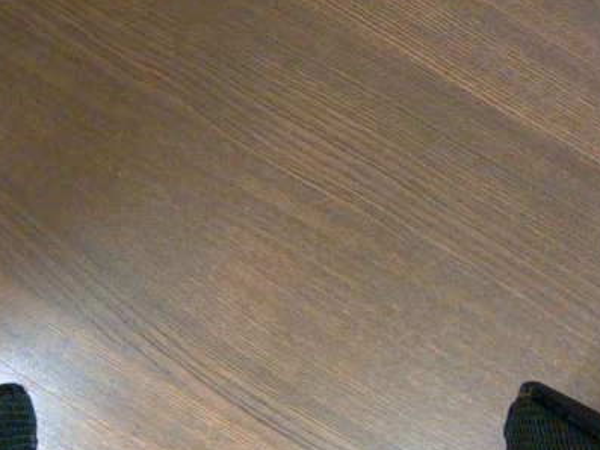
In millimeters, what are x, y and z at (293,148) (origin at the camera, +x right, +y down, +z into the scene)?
(-5, -53, 345)

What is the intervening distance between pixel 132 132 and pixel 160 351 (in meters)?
0.16

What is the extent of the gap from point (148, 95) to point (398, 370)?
263mm

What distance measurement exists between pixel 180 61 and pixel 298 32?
8.6cm

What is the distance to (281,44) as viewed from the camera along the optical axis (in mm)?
345

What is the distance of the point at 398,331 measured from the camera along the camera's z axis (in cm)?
34.1

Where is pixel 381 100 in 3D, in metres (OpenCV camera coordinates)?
(0.056, -0.085, 0.341)

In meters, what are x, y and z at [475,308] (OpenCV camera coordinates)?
(0.119, 0.057, 0.338)

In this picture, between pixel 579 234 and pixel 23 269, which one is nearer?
pixel 579 234

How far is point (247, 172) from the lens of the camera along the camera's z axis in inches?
13.65

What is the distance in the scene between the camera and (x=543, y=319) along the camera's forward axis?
0.34 m

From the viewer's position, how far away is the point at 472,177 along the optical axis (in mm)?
337

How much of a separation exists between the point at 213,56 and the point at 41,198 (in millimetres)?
165

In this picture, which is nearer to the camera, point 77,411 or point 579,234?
point 579,234

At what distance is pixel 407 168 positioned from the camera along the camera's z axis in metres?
0.34

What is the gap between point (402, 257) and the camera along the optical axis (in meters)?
0.34

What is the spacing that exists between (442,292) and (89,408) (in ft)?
0.88

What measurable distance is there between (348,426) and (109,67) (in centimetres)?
30.9

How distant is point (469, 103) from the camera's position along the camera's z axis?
0.34 m

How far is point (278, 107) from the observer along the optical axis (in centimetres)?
34.5
